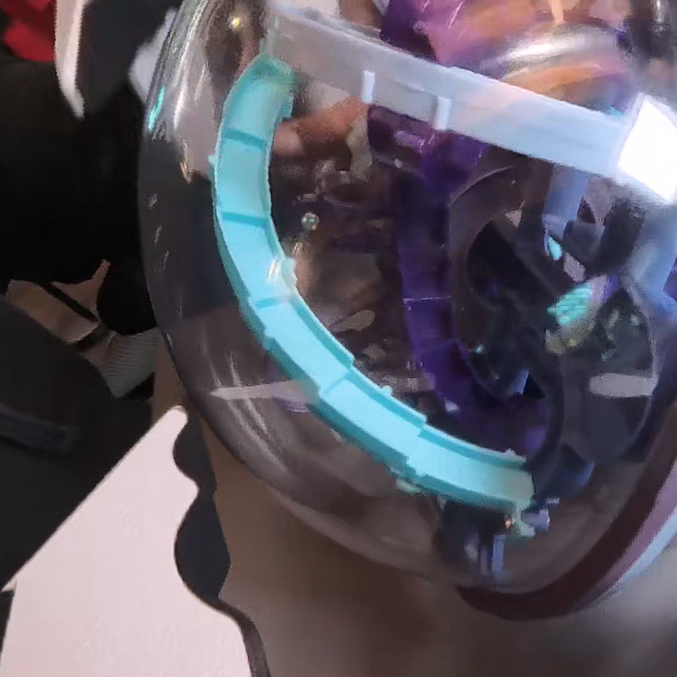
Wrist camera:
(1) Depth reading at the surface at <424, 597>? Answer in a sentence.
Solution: The estimated depth of the surface at <424, 597> from the camera is 0.208 m.
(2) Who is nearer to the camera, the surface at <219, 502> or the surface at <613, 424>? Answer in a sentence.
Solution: Comparing how far the surface at <219, 502> and the surface at <613, 424> are from the camera, the nearer is the surface at <613, 424>.
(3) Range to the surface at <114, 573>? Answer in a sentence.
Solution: The z-distance from the camera to the surface at <114, 573> is 0.092 m.
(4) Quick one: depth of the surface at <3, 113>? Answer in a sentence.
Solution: In camera coordinates, the surface at <3, 113> has a depth of 0.455 m.
